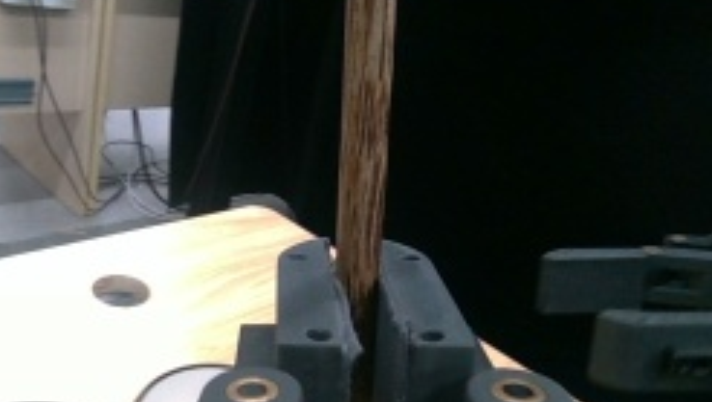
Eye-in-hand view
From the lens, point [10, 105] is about 58.2 inches away.
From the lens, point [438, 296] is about 3.6 inches away.
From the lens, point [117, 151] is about 78.5 inches away.
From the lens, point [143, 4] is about 64.7 inches away.
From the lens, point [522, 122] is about 50.5 inches away.
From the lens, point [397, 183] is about 59.7 inches away.
